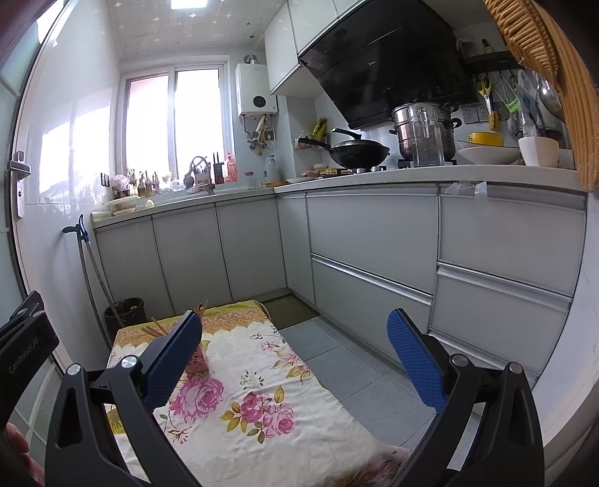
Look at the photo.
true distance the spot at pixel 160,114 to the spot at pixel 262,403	89.5 inches.
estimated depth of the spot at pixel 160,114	62.7 inches.
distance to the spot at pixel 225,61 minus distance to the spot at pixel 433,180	45.8 inches.
